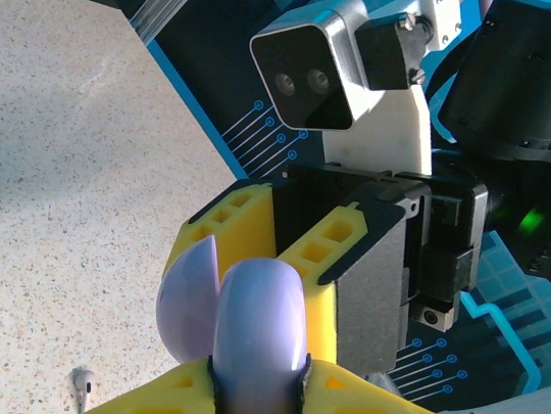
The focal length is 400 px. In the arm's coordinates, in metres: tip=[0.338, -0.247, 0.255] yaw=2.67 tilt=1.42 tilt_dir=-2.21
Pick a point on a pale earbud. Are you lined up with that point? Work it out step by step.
Pale earbud: pixel (85, 380)
Where the gripper would land if it went straight down: below the image
Offset right in the image ~ 0.053 m
Offset up in the image ~ 0.112 m
Image right, in the arm's axes = (cos(yaw), sin(yaw)) = (cos(2.67), sin(2.67)) = (-0.891, 0.454)
Image up, in the arm's axes = (-sin(yaw), cos(yaw)) = (-0.454, -0.891)
Move = offset right * image right + offset up * image up = 0.053 * (-0.891, 0.454) + 0.112 * (-0.454, -0.891) = (-0.098, -0.076) m
Goal = tip + move = (0.338, -0.247) + (-0.098, -0.076) = (0.240, -0.323) m
Distance to move = sqrt((-0.098)**2 + (-0.076)**2) = 0.124 m
Lined up (within 0.02 m)? 0.124 >= 0.02, so no
